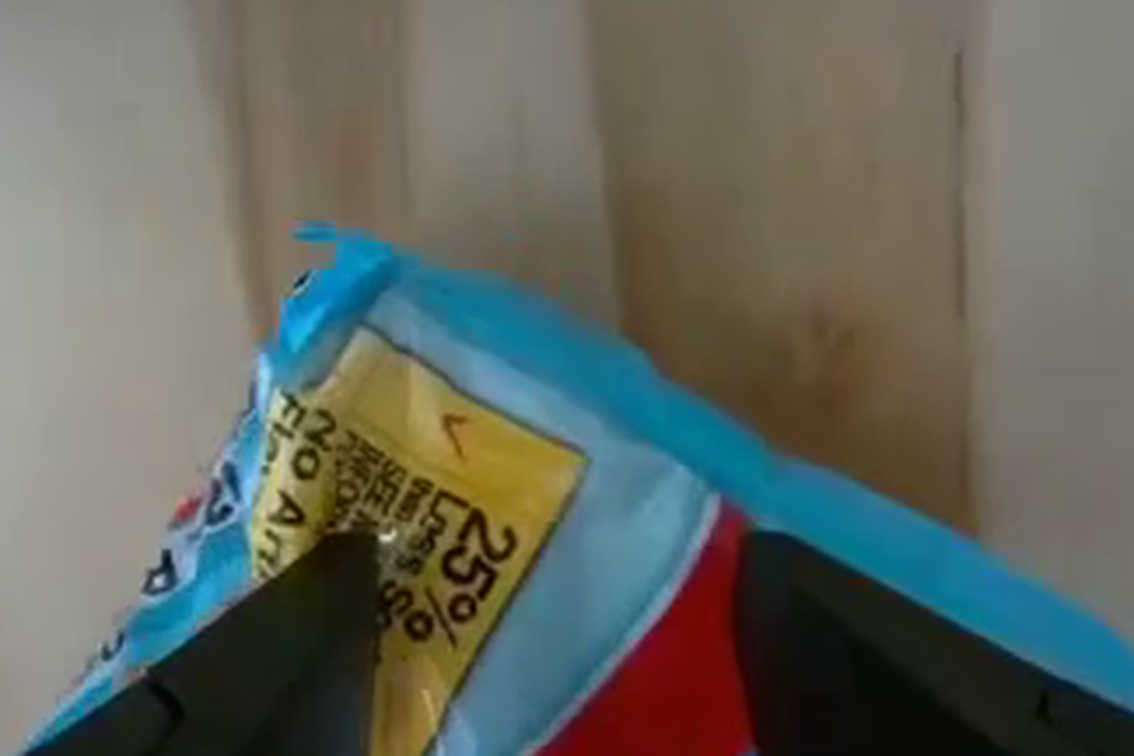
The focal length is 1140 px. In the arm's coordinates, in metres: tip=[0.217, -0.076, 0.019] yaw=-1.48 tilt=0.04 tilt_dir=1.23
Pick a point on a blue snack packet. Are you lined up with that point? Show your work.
Blue snack packet: pixel (484, 610)
Going straight down, the gripper lands at: (562, 575)
Error right in the picture: about -0.007 m
Error up in the picture: about 0.001 m
Picture right, in the arm's axes = (cos(yaw), sin(yaw)) = (cos(-1.48), sin(-1.48)) = (0.091, -0.996)
Picture up, in the arm's axes = (-sin(yaw), cos(yaw)) = (0.996, 0.091)
Move = error right * picture right + error up * picture up = -0.007 * (0.091, -0.996) + 0.001 * (0.996, 0.091) = (0.000, 0.007) m
New position = tip + move = (0.217, -0.076) + (0.000, 0.007) = (0.217, -0.069) m
Distance to move = sqrt(0.000^2 + 0.007^2) = 0.007 m
Lined up (within 0.02 m)? 0.007 < 0.02, so yes
